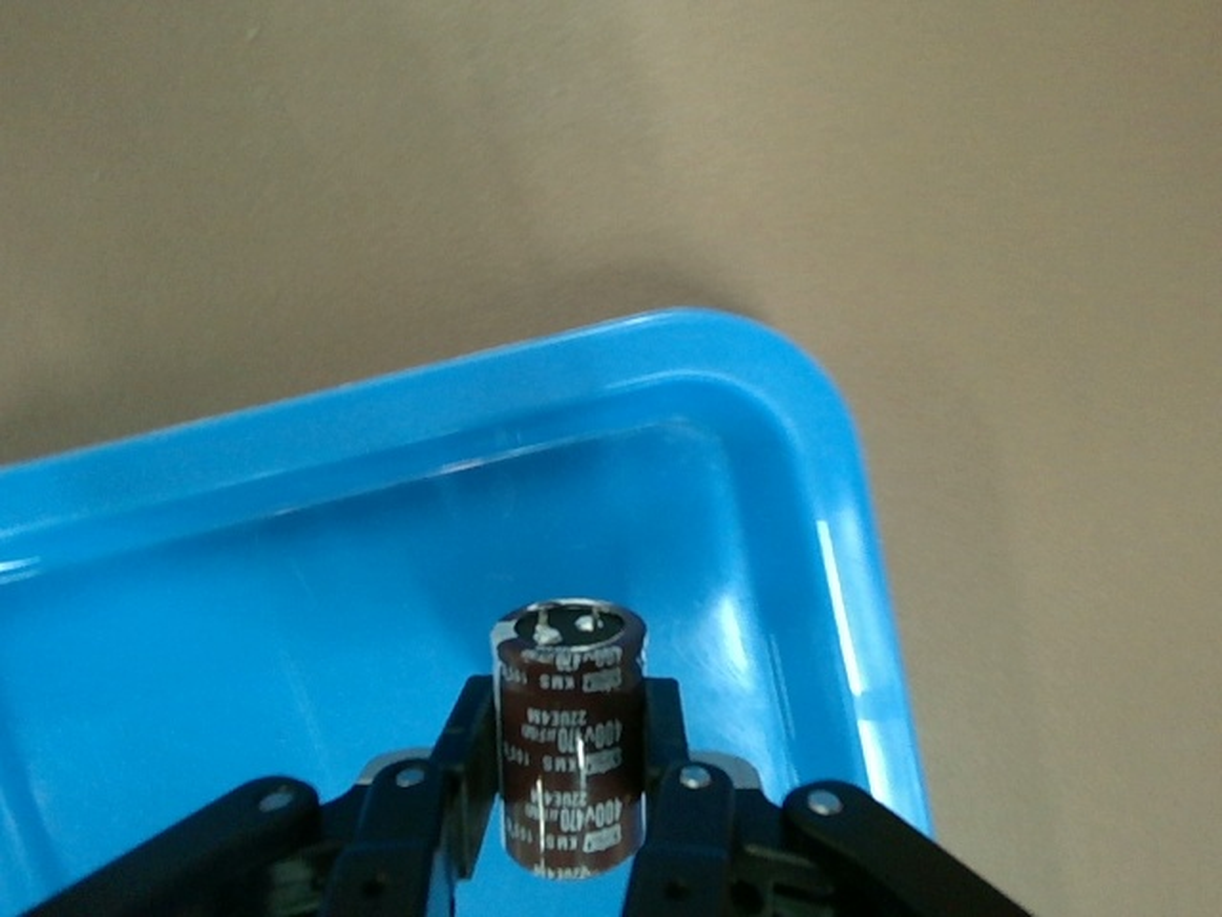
Tell me the distance from the viewpoint to the dark brown capacitor at (566, 736). Roughly is fine. Use a full sentence.
Looking through the camera, the dark brown capacitor at (566, 736) is about 5 inches away.
How long is the dark brown capacitor at (566, 736) in actual size? Roughly is fine. Use a full sentence.
The object referred to as the dark brown capacitor at (566, 736) is roughly 2 inches long.
Could you tell me the width of the dark brown capacitor at (566, 736)? Roughly is fine. Use a full sentence.
To fit around the dark brown capacitor at (566, 736), the fingers should spread 1 inch.
